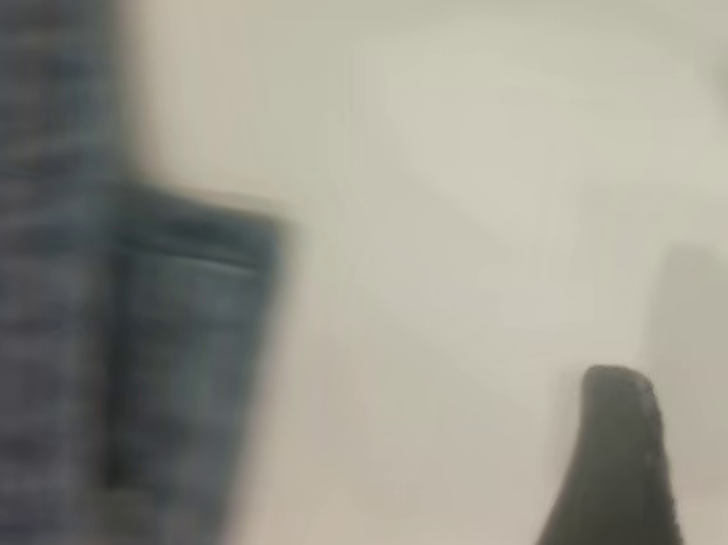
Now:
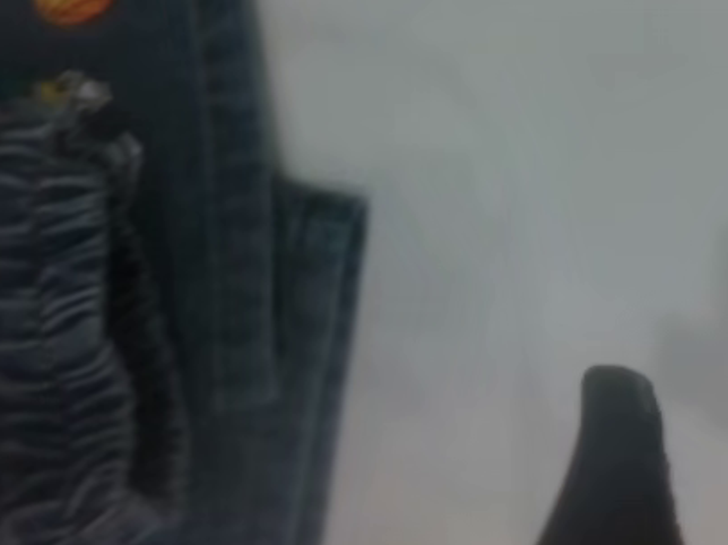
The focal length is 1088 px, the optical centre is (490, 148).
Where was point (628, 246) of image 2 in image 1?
[700, 286]
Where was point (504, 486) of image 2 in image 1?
out of view
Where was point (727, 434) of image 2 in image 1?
out of view
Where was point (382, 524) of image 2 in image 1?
out of view
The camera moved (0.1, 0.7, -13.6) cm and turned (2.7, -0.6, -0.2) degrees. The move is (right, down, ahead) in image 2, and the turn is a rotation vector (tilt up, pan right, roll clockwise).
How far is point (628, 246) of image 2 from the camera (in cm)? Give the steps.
Same point in image 1: (700, 286)
Lens distortion: small
Corrected for the turn = (700, 286) rotated by (-2.7, 0.6, 0.2) degrees = (713, 340)
Disparity in y = 340 − 246 = 94 px
Pixels from centre = 340 − 148 = 192 px
Depth = (focal length × move down − pixels from centre × move ahead) ÷ disparity = (1088 × 0.7 − 192 × (-13.6)) ÷ 94 = (761.6 − (-2611.2)) ÷ 94 = 3372.8 ÷ 94 = 35.9 cm
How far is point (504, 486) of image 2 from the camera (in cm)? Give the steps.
Same point in image 1: out of view, so can't triangulate
Depth ≈ 36.1 cm
